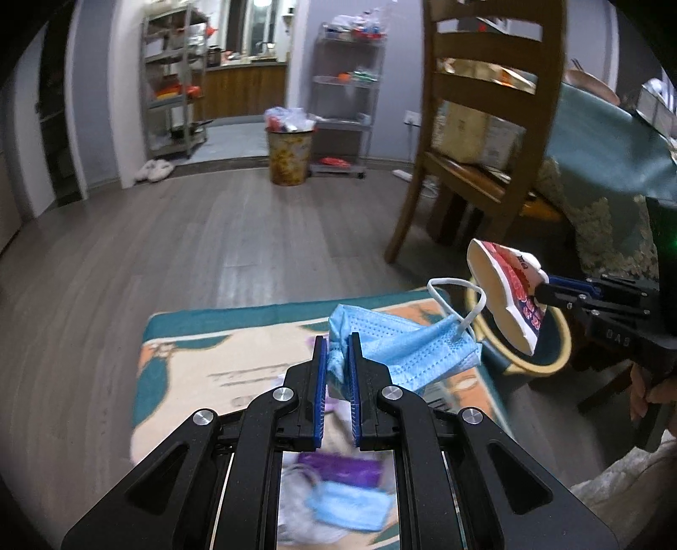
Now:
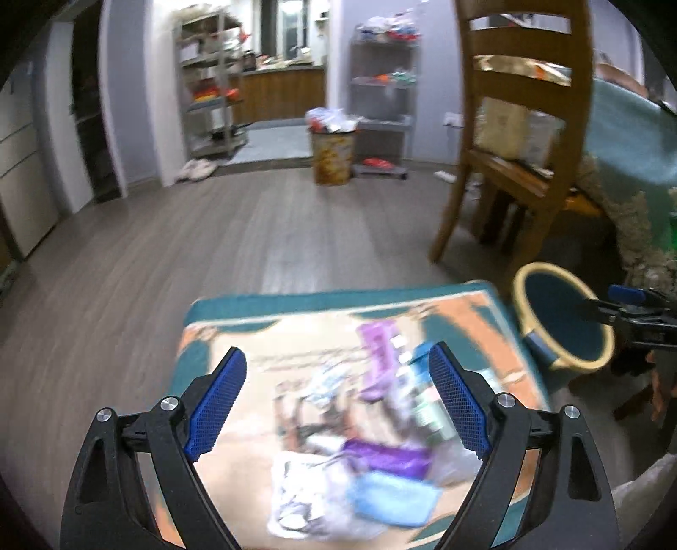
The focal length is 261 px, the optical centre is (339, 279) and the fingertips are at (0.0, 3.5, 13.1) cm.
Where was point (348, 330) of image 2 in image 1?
[298, 343]
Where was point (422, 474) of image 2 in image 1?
[374, 483]
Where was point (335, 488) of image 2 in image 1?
[293, 497]
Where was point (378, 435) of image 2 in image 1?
[331, 447]
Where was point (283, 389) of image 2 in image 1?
[239, 404]
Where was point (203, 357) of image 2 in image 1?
[162, 374]
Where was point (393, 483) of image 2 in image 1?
[348, 492]
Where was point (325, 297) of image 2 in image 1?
[277, 309]
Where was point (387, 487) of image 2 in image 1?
[342, 495]
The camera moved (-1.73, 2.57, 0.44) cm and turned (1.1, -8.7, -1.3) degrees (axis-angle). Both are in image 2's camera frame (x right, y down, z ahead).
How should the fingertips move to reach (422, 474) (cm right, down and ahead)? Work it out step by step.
Same point in image 1: (374, 483)
Lens distortion: too large to triangulate
Depth by eye ≈ 19.0 cm
Right of the camera ≈ 8.0 cm
Down from the camera ≈ 18.9 cm
From the fingertips = (right, down, depth) − fingertips = (8.0, 18.9, 19.0) − (0.0, 3.5, 13.1) = (8.0, 15.4, 5.9) cm
Between the fingers? no
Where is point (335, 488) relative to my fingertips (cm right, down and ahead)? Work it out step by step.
Same point in image 1: (293, 497)
Lens distortion: too large to triangulate
Depth by eye ≈ 19.1 cm
Right of the camera ≈ -0.4 cm
Down from the camera ≈ 20.0 cm
From the fingertips = (right, down, depth) − fingertips = (-0.4, 20.0, 19.1) − (0.0, 3.5, 13.1) = (-0.4, 16.5, 6.0) cm
Between the fingers? no
